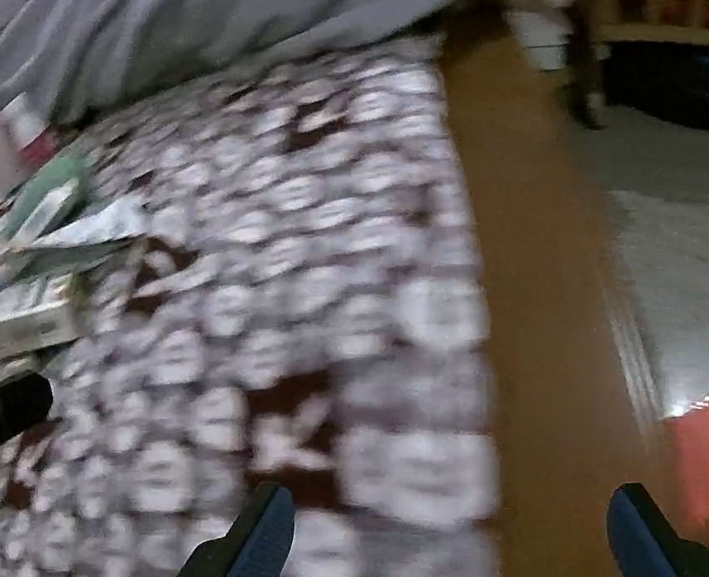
Prompt: Depth of the spot at (370, 435) from the viewer? (Unit: millimeters) No need to be exact. Digits only.
Response: 166

Prompt: The spot at (540, 468) further away than the spot at (349, 122)? True or false?
Response: False.

Prompt: depth of the spot at (37, 262) relative to the spot at (443, 526), how much more
(Unit: millimeters) No need to be exact. Digits only.
Response: 174

Prompt: How far off is the spot at (443, 526) from the spot at (123, 60)? (Unit: millimeters) No need to be exact. Digits only.
Response: 491

Prompt: Need to know the nearer one: the spot at (123, 60) or the spot at (425, 531).
Response: spot at (425, 531)

Prompt: Estimate, in the real 3D scene, the distance from the spot at (425, 531) to the spot at (349, 122). (Unit: millimeters) No need to be exact. Digits only.
Response: 237

